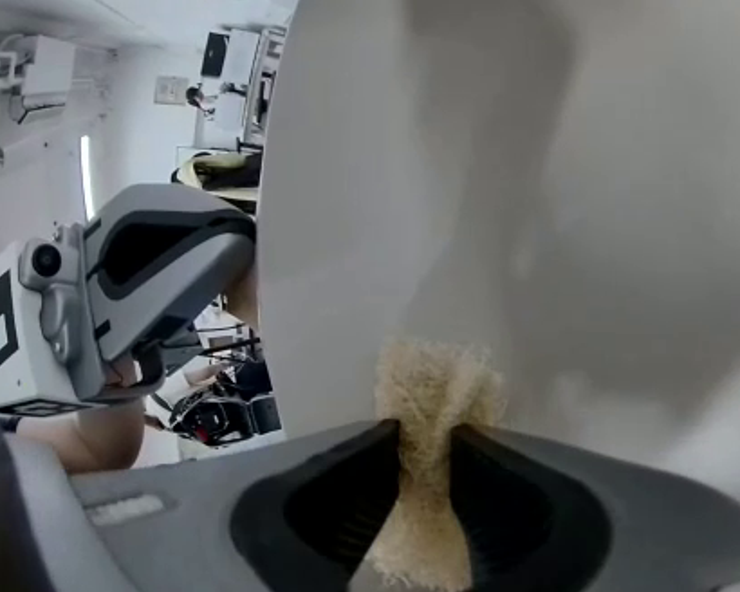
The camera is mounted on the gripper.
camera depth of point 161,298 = 11 cm
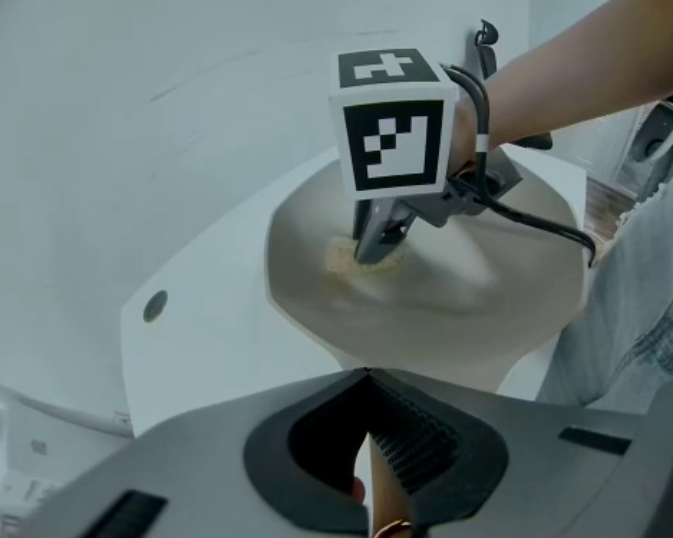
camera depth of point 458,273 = 23 cm
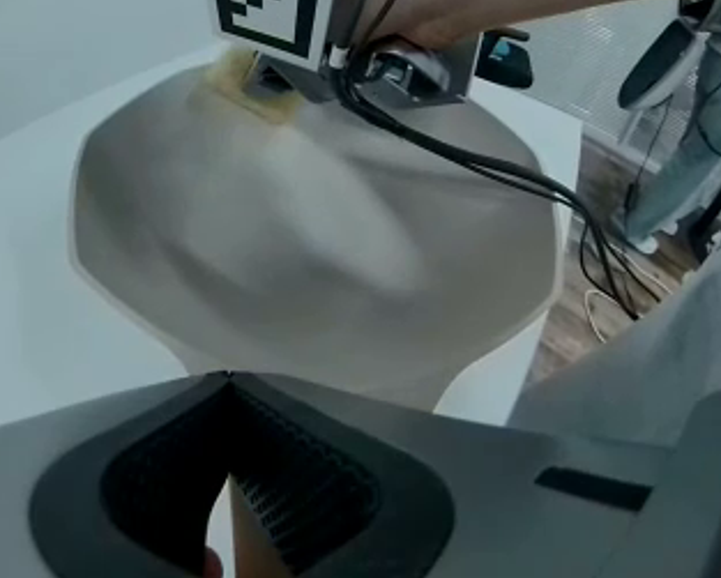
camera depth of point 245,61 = 25 cm
